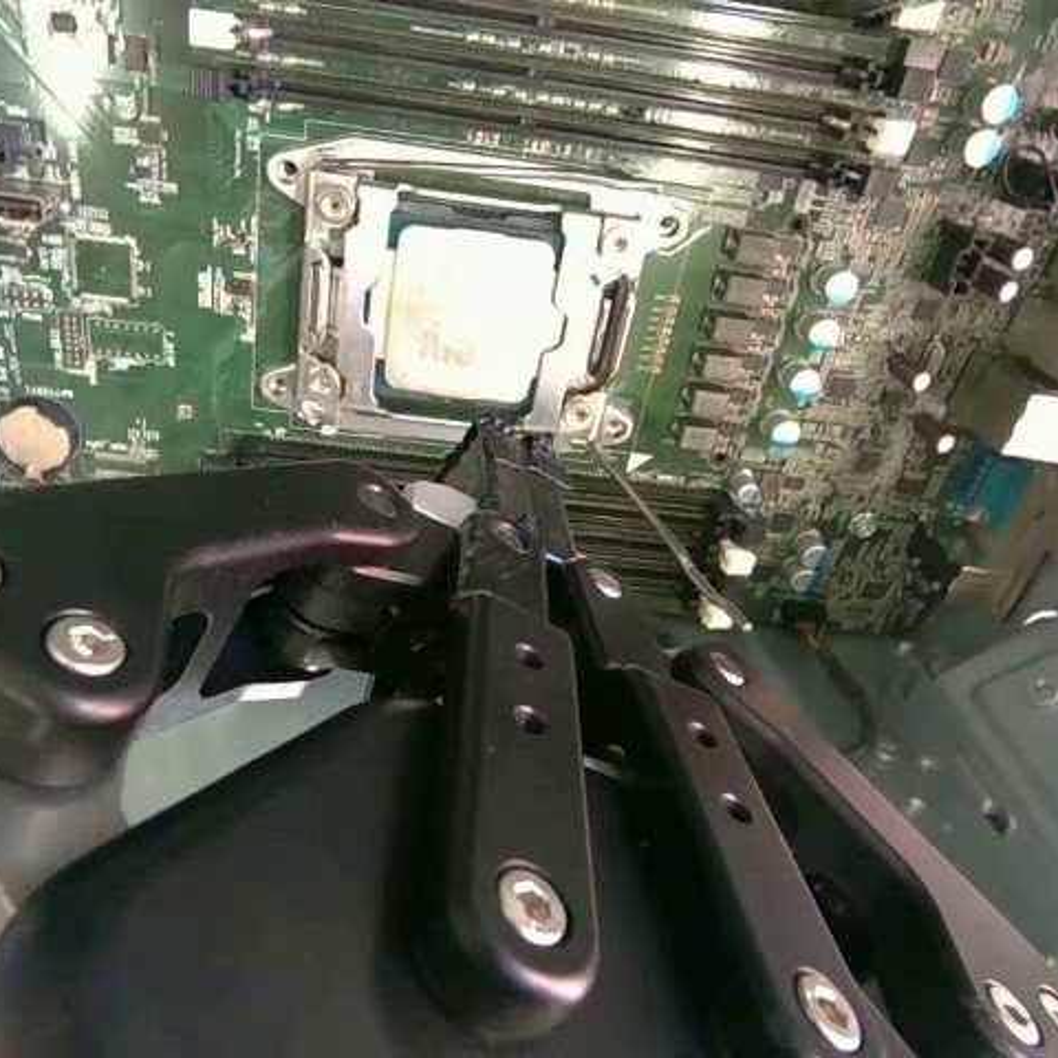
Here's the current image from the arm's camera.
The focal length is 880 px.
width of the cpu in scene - 1.8 inches.
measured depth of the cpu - 8.7 inches.
